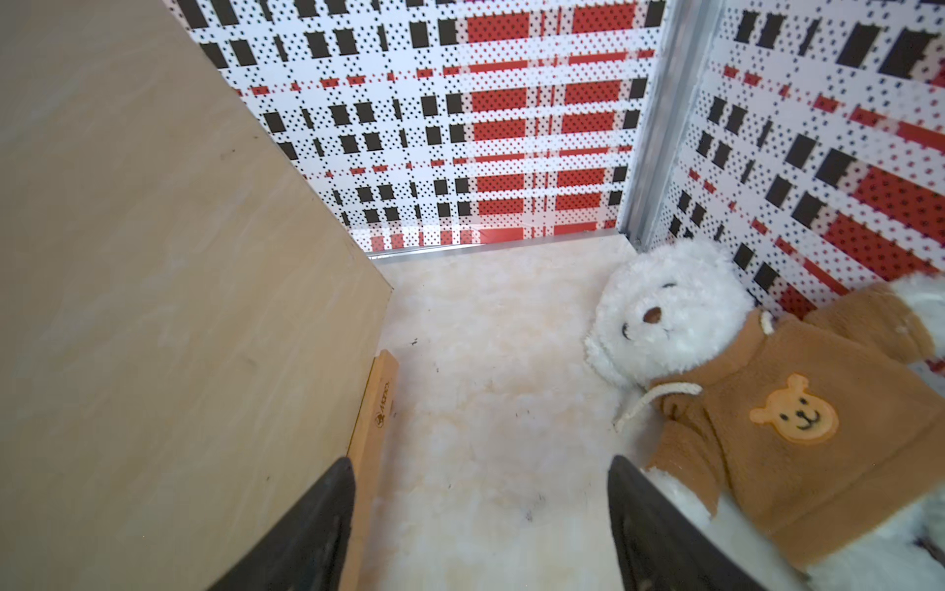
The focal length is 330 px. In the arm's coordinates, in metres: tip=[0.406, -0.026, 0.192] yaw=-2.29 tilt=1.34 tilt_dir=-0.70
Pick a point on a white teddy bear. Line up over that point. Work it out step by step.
White teddy bear: at (805, 425)
Spot straight below the gripper: below the picture
Gap right in the picture ≈ 0.192 m
Gap up in the picture ≈ 0.066 m
Picture right, in the arm's axes = (cos(yaw), sin(yaw)) = (cos(-2.29), sin(-2.29)) = (-0.659, -0.752)
Picture up, in the arm's axes = (-sin(yaw), cos(yaw)) = (0.752, -0.659)
Move = gap right * picture right + gap up * picture up = 0.192 * (-0.659, -0.752) + 0.066 * (0.752, -0.659) = (-0.077, -0.188) m
New position = tip + move = (0.406, -0.026) + (-0.077, -0.188) = (0.329, -0.214) m
Length of the move = sqrt((-0.077)^2 + (-0.188)^2) = 0.203 m
Lined up already (within 0.02 m)? 0.203 >= 0.02, so no
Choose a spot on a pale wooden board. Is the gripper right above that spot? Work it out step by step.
Pale wooden board: at (195, 298)
Spot straight below the gripper: below the picture
Gap right in the picture ≈ -0.147 m
Gap up in the picture ≈ 0.086 m
Picture right, in the arm's axes = (cos(yaw), sin(yaw)) = (cos(-2.29), sin(-2.29)) = (-0.659, -0.752)
Picture up, in the arm's axes = (-sin(yaw), cos(yaw)) = (0.752, -0.659)
Move = gap right * picture right + gap up * picture up = -0.147 * (-0.659, -0.752) + 0.086 * (0.752, -0.659) = (0.162, 0.054) m
New position = tip + move = (0.406, -0.026) + (0.162, 0.054) = (0.568, 0.028) m
Length of the move = sqrt(0.162^2 + 0.054^2) = 0.171 m
Lined up (within 0.02 m)? 0.171 >= 0.02, so no
